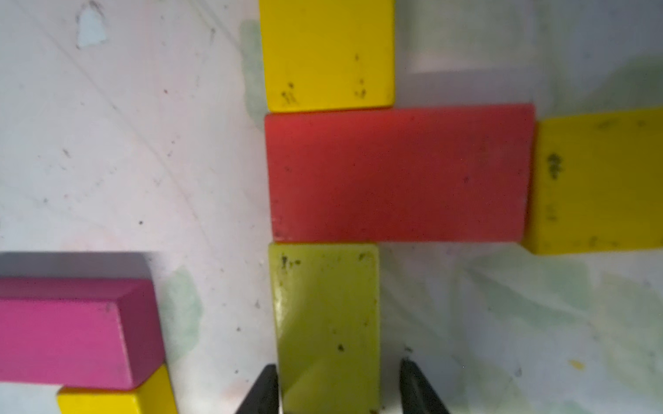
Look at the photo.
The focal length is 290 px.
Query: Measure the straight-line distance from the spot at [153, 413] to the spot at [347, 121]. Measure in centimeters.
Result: ~10.8 centimetres.
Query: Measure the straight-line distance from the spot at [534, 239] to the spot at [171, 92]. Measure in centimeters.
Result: ~10.3 centimetres.
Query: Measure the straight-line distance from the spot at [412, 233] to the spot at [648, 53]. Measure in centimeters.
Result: ~7.0 centimetres.
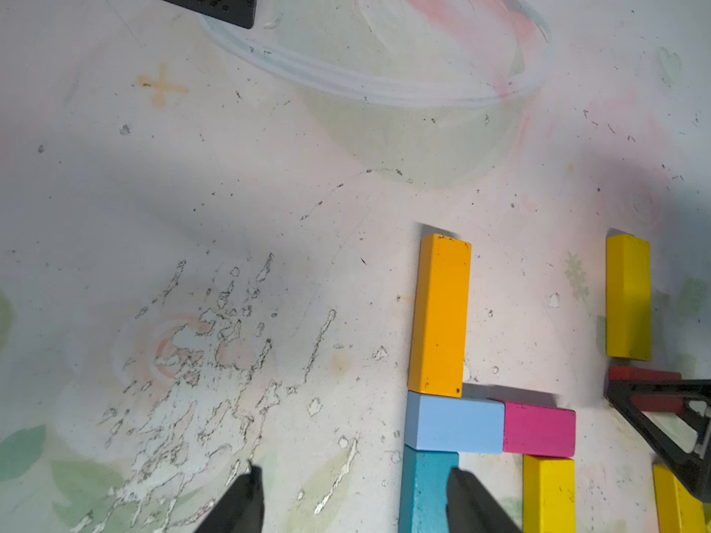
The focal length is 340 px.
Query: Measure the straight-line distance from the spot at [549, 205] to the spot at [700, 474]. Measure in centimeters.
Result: ~17.3 centimetres.
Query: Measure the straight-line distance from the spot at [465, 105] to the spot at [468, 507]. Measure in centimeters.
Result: ~24.1 centimetres.
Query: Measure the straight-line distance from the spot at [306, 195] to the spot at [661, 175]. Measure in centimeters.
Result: ~33.2 centimetres.
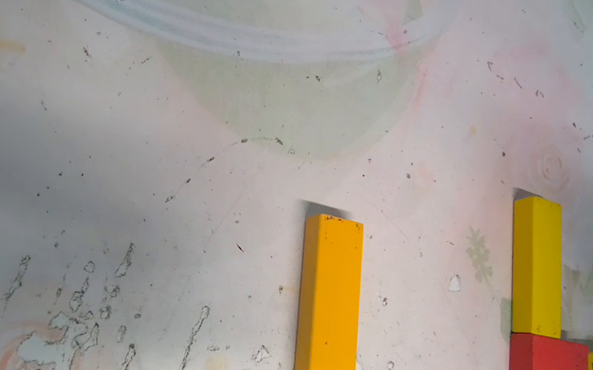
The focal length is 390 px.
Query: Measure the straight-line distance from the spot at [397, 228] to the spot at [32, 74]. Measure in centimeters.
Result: ~21.0 centimetres.
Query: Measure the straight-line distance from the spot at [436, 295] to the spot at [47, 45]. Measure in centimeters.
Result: ~25.1 centimetres.
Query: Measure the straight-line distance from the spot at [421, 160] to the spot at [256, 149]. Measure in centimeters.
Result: ~11.7 centimetres.
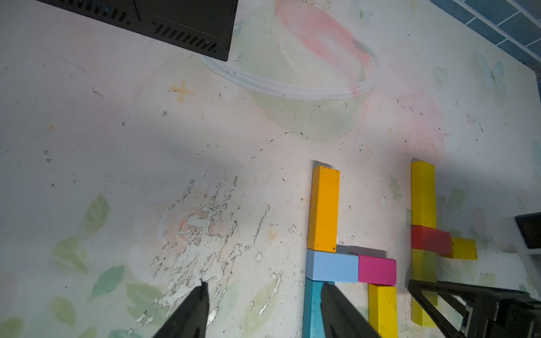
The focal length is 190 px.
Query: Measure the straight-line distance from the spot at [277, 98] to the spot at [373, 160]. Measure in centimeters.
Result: ~15.9 centimetres.
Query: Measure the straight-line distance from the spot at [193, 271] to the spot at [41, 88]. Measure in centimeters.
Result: ~19.7 centimetres.
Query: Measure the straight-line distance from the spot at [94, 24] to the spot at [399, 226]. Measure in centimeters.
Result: ~41.4 centimetres.
